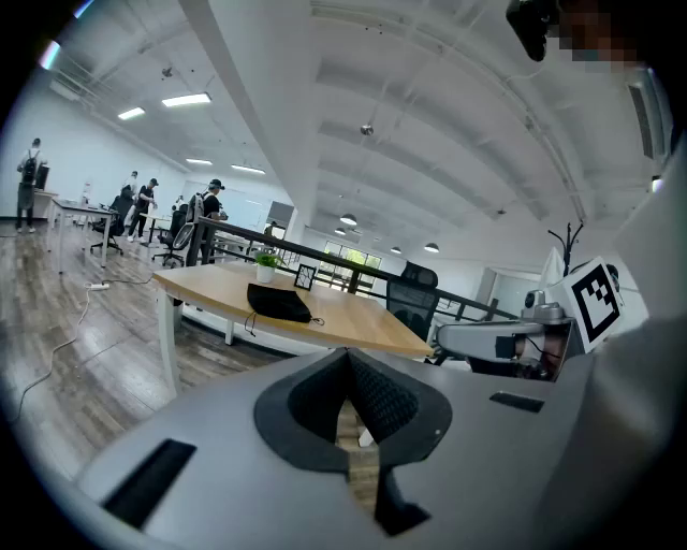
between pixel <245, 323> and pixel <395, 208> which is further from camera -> Pixel <395, 208>.
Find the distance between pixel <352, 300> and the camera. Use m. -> 1.13 m.
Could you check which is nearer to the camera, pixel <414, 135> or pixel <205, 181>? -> Pixel <414, 135>.
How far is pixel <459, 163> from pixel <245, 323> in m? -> 4.10 m.
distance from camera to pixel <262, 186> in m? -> 4.71 m.
